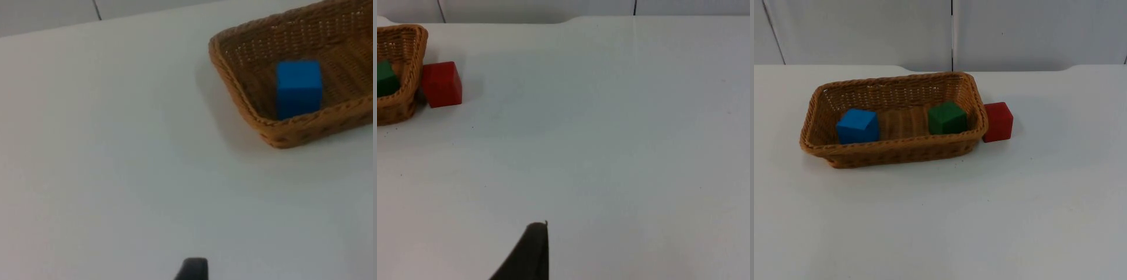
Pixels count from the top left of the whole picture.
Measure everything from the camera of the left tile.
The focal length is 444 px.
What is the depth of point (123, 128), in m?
0.566
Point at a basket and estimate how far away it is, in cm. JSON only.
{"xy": [327, 124], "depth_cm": 49.3}
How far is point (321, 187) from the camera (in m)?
0.483
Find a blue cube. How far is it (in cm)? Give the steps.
Position in the image: (300, 88)
Endpoints: (276, 90), (322, 90)
Size in the image = 322 - 276 = 46 px
True size ≈ 5.0 cm
Distance from the camera = focal length · true size / size in the image = 444 · 5.0 / 46 = 48.3 cm
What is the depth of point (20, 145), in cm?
56.0
